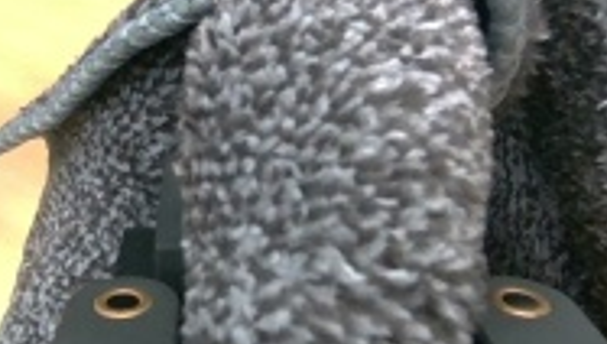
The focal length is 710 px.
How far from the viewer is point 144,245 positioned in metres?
0.092

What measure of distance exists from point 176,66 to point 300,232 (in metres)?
0.041

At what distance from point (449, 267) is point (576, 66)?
43 millimetres

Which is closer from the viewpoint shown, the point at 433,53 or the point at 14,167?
the point at 433,53

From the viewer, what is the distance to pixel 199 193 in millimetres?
75

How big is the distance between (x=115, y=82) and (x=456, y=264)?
0.058 m

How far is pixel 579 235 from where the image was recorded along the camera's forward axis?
10.6 centimetres

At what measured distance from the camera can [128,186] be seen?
0.101m

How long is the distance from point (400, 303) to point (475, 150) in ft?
0.057

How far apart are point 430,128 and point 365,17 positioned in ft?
0.045

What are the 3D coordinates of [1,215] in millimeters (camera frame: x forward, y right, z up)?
(267, -119, -18)

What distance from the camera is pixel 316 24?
7.4 centimetres

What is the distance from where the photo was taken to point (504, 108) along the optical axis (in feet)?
0.332

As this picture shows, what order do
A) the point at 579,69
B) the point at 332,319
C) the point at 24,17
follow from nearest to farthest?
the point at 332,319 → the point at 579,69 → the point at 24,17

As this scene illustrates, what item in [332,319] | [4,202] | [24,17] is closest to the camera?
[332,319]

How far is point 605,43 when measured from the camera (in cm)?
9.5

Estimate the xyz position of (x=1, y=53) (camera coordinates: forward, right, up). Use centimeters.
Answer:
(36.5, -16.4, 6.4)

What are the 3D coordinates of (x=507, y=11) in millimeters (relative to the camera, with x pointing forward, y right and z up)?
(86, 24, 19)

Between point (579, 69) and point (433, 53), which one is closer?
point (433, 53)

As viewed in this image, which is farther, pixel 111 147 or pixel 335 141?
pixel 111 147

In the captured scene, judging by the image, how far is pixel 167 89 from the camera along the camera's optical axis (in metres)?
0.100

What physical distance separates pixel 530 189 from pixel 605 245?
1.2 centimetres

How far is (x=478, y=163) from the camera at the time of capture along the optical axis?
0.238 feet
